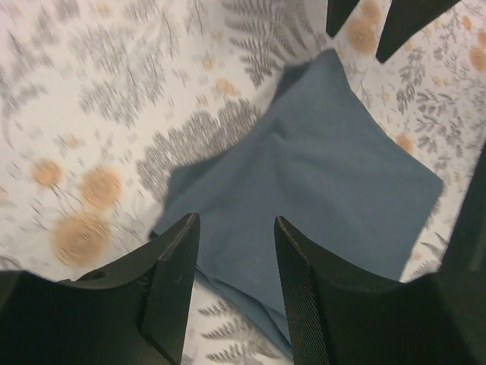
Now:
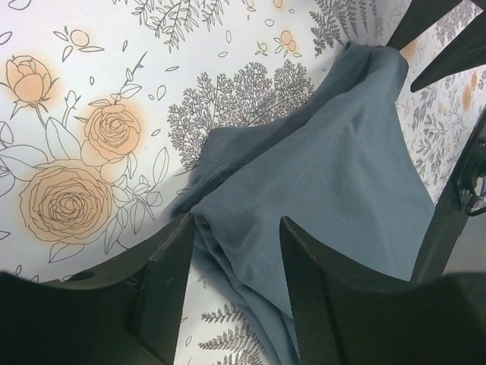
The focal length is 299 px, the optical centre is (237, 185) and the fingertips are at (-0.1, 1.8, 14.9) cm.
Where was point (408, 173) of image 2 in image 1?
[394, 155]
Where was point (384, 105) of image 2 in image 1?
[324, 104]
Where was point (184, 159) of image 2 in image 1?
[155, 195]
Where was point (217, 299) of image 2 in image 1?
[209, 297]
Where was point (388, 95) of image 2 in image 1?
[325, 95]
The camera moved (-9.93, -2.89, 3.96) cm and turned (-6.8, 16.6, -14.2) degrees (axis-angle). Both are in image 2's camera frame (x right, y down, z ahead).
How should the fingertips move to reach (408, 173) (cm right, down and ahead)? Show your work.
In image 1: (394, 155)
Lens distortion: small
With the camera's turn undone = (394, 155) rotated by (6.8, -16.6, 14.2) degrees = (304, 150)
Shift in x = 304 - 408 = -104 px
Pixels from centre = 304 - 237 = 67 px
Depth = (focal length * move right - pixels from centre * move ahead) / shift = (299 * (-9.93) - 67 * 3.96) / (-104) = (-2969.07 - 265.32) / (-104) = -3234.39 / (-104) = 31.1 cm
Right of the camera ~ 18.1 cm
Down from the camera ~ -1.2 cm
From the fingertips = (right, down, depth) - fingertips = (18.1, -1.2, 31.1) - (-0.1, 1.8, 14.9) = (18.2, -3.0, 16.2) cm
Is that point where the fingertips would close? no
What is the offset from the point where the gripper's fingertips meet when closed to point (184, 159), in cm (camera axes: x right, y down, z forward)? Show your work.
In image 1: (155, 195)
Lens distortion: small
With the camera's turn undone = (155, 195) rotated by (6.8, -16.6, 14.2) degrees = (55, 123)
Shift in x = 55 - 184 = -129 px
Pixels from centre = 55 - 237 = -182 px
Depth = (focal length * move right - pixels from centre * move ahead) / shift = (299 * (-9.93) - (-182) * 3.96) / (-129) = (-2969.07 - (-720.72)) / (-129) = -2248.35 / (-129) = 17.4 cm
Right of the camera = (x - centre x) * depth / focal length = (184 - 237) * 17.4 / 299 = -3.1 cm
Down from the camera = (y - centre y) * depth / focal length = (159 - 185) * 17.4 / 299 = -1.5 cm
From the fingertips = (right, down, depth) - fingertips = (-3.1, -1.5, 17.4) - (-0.1, 1.8, 14.9) = (-3.0, -3.3, 2.5) cm
Is that point where the fingertips would close? no
